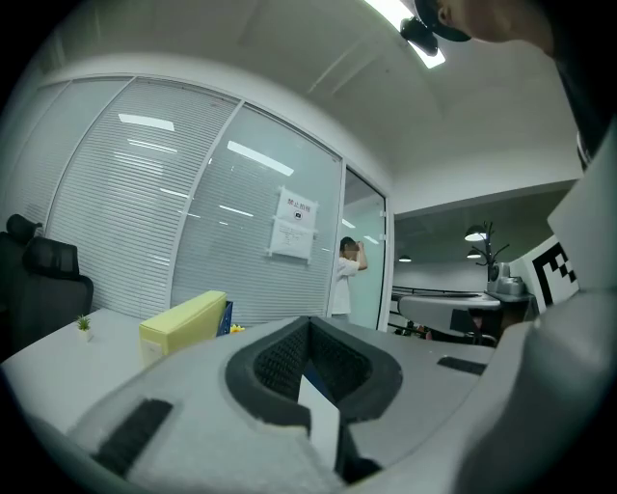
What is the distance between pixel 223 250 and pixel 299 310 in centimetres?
65.4

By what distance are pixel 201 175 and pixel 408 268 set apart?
6284mm

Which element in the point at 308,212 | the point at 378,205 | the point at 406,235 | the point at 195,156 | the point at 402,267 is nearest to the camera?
the point at 195,156

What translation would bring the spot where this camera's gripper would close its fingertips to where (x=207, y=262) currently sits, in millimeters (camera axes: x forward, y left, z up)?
(600, 561, -41)

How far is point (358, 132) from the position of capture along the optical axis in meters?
1.683

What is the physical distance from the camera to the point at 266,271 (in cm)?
89.6

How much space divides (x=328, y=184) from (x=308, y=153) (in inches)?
13.15

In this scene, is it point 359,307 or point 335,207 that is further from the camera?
point 359,307

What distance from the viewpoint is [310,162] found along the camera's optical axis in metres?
1.179

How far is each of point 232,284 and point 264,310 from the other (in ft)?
0.859

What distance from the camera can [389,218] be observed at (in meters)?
1.894

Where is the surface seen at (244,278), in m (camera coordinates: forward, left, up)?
(0.816, 0.378, -0.194)

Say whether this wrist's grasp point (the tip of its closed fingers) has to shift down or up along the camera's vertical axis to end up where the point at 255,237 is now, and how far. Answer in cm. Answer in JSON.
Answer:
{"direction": "up", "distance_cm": 10.4}

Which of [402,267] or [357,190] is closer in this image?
[357,190]

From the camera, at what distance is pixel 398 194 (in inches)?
77.24

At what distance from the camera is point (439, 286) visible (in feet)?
12.699

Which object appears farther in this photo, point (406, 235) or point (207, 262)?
point (406, 235)

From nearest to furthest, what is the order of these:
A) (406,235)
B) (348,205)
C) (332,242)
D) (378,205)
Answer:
(332,242) → (348,205) → (378,205) → (406,235)

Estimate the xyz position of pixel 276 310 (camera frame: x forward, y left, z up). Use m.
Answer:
(0.904, 0.209, -0.426)

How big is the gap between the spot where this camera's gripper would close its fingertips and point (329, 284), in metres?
1.107

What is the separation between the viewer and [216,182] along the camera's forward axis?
0.756 m

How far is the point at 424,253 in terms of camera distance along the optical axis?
14.194 ft

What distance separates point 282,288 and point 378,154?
7.691 feet

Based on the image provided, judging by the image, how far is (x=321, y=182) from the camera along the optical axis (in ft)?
4.012

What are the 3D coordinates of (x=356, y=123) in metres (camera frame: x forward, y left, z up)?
(1.699, -0.709, 1.803)

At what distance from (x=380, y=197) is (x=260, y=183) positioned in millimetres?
1715

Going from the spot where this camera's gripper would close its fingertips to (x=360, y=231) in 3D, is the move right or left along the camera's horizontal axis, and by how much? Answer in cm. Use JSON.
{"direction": "right", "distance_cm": 58.5}
